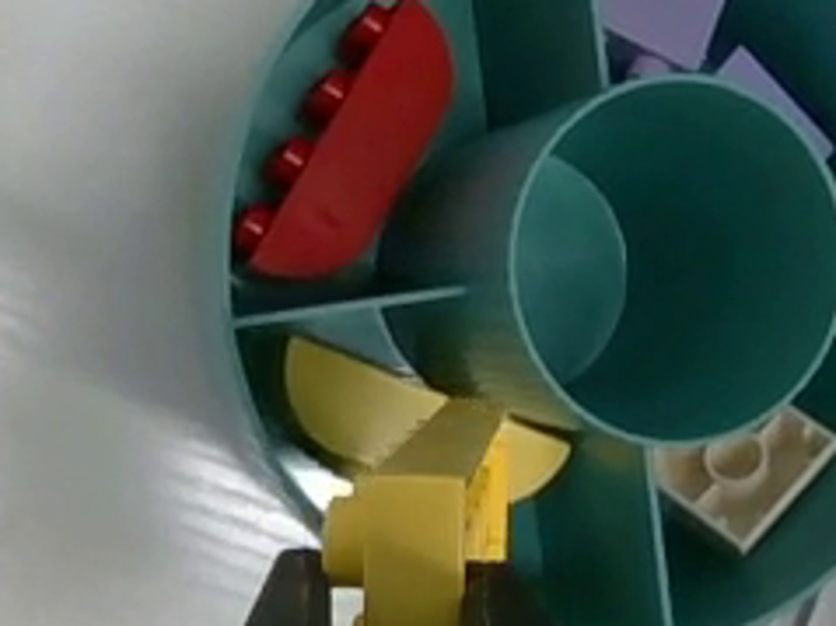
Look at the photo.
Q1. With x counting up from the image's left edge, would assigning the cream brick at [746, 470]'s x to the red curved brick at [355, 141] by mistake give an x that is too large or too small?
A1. too large

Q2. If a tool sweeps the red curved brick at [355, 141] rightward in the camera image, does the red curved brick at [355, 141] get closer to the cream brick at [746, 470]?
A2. yes

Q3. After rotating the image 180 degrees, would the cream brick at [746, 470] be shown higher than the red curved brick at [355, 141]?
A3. yes

